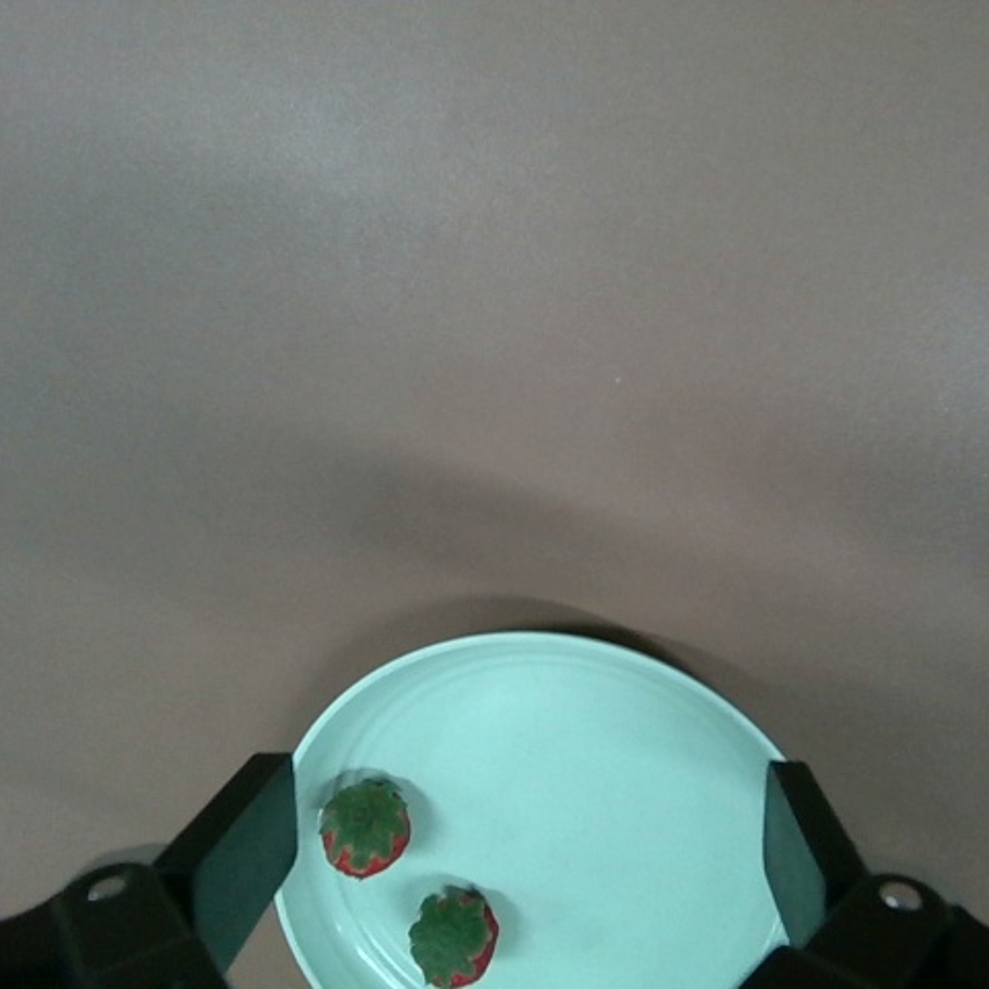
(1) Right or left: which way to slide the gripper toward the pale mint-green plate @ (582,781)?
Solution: right
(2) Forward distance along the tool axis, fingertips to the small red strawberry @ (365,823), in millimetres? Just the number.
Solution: 110
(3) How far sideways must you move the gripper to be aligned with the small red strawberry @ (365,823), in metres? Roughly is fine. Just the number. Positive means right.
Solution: -0.07
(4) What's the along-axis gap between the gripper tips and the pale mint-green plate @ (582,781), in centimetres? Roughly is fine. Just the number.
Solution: 12
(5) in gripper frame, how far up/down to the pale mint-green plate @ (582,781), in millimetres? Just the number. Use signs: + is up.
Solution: -48
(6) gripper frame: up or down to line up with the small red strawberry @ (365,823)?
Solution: down
